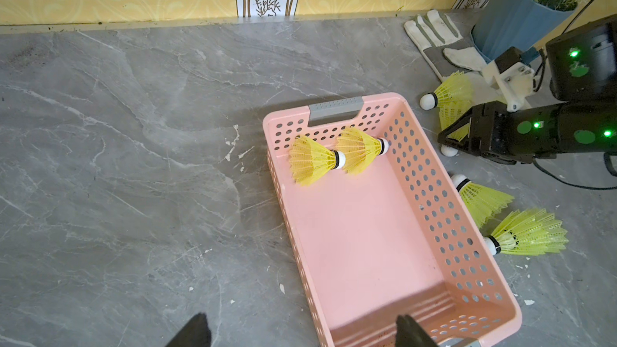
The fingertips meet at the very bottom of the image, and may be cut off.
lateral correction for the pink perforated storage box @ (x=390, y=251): Right.
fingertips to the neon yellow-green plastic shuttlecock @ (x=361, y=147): 12.1 inches.
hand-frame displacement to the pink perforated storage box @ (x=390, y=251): Right 5.1 inches, then down 6.2 inches, then forward 8.7 inches.
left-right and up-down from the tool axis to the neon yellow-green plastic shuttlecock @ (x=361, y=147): Right 3.6 inches, then down 1.5 inches.
